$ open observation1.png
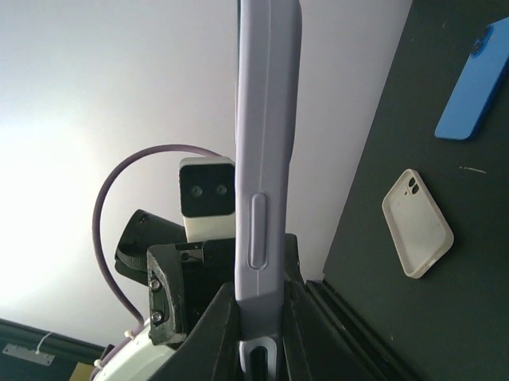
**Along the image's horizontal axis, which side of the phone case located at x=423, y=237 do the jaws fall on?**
left

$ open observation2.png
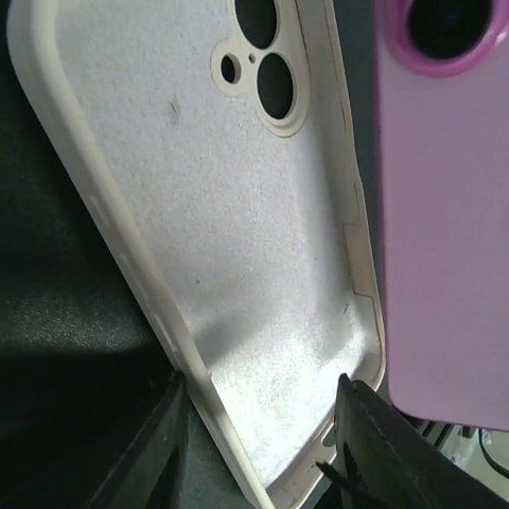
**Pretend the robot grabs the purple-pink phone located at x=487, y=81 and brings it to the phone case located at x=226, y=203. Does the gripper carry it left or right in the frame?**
left

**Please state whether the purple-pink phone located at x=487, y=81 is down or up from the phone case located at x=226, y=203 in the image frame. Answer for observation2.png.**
up

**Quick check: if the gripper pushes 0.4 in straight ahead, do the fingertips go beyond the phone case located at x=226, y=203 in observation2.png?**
no

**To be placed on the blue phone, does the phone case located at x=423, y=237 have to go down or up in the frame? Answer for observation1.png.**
up

